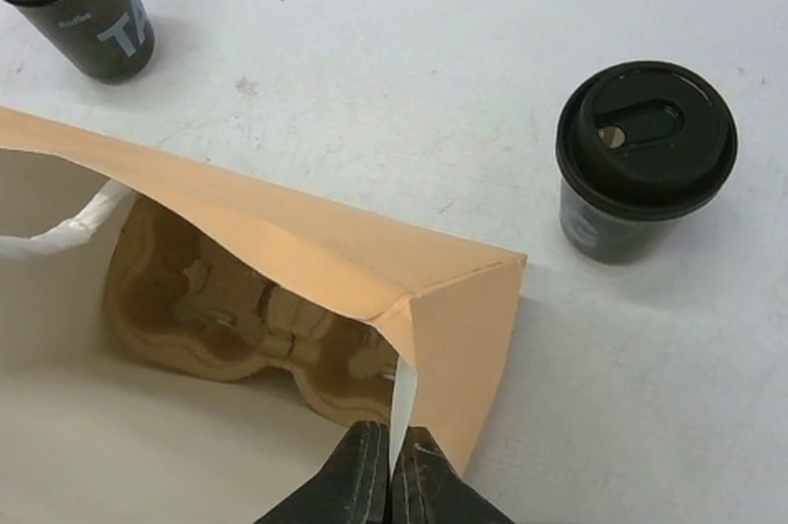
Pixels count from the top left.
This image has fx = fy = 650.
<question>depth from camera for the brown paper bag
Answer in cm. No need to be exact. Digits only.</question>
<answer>35</answer>
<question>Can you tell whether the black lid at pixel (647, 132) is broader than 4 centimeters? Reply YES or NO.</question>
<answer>YES</answer>
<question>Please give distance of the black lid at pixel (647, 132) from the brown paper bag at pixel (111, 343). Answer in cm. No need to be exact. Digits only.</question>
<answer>30</answer>
